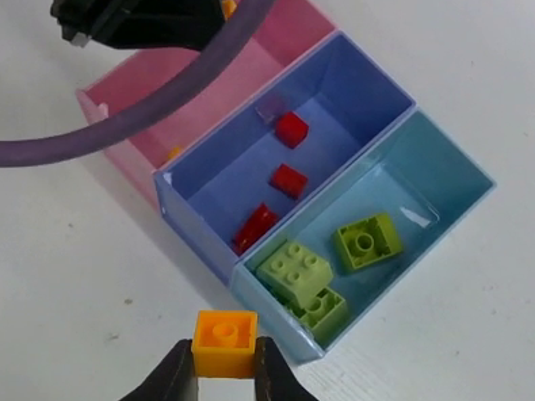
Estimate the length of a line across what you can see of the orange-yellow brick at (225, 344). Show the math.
Actual size ≈ 1.5 cm
Opposite edges: (193, 343), (254, 345)
Size in the image = sqrt((254 - 193)^2 + (345 - 343)^2) = 61 px
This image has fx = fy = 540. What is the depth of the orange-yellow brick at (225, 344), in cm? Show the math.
Distance from the camera = focal length * actual size / size in the image = 540 * 1.5 / 61 = 13.3 cm
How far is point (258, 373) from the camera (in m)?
0.117
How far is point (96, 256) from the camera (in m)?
0.382
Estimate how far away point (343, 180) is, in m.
0.359
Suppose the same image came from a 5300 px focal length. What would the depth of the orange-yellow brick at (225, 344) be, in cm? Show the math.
Distance from the camera = focal length * actual size / size in the image = 5300 * 1.5 / 61 = 130.3 cm
